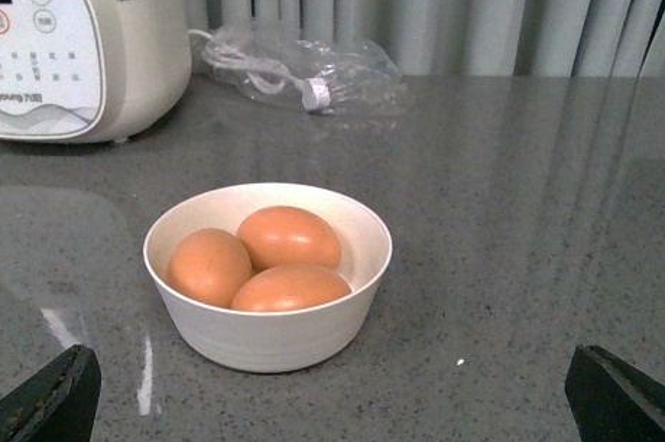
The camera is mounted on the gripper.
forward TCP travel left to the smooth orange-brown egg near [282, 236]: 18.2 cm
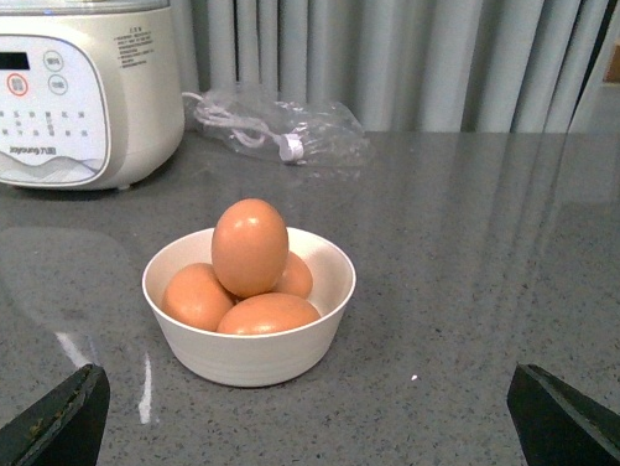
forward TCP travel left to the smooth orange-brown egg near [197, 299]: 15.1 cm
